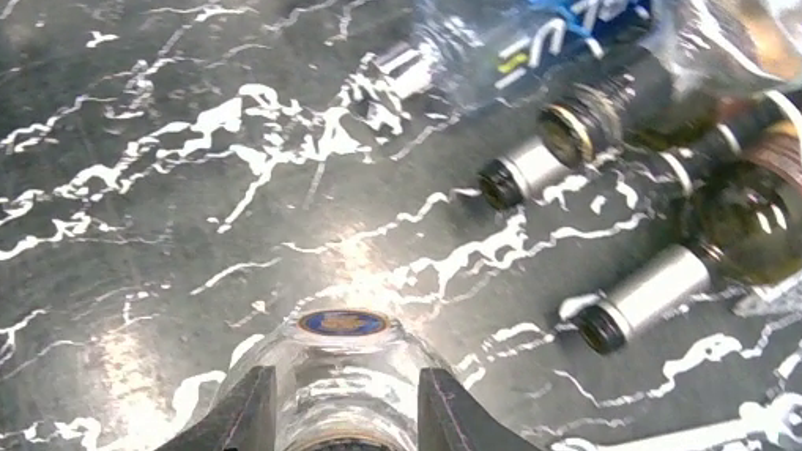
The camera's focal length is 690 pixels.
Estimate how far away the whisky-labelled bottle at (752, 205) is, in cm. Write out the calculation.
Physical span ≈ 6.7 cm
Endpoints: (723, 165), (798, 268)
Span in pixels = √((798 − 723)² + (268 − 165)²) = 127 px
Distance = focal length × physical span / span in pixels = 690 × 6.7 / 127 = 36.4 cm
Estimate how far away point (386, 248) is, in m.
0.403
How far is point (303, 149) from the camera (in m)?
0.405
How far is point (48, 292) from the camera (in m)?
0.384
